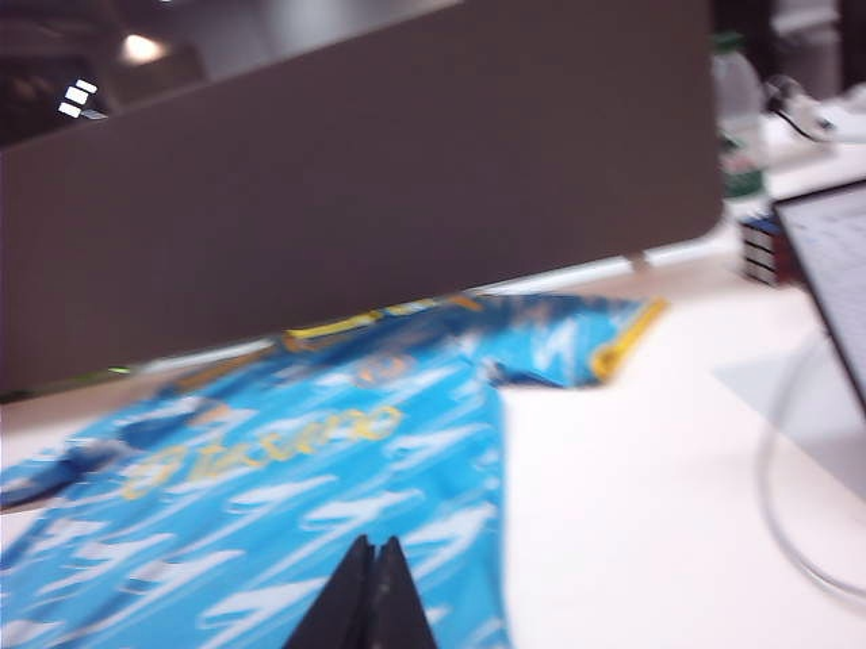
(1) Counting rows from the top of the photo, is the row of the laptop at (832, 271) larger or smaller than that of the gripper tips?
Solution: smaller
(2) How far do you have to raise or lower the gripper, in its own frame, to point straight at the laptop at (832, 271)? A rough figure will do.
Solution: 9 cm down
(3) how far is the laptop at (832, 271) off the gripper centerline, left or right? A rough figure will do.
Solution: 24 cm right
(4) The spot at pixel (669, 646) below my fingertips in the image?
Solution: yes
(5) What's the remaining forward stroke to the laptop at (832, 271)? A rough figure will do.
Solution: 28 cm
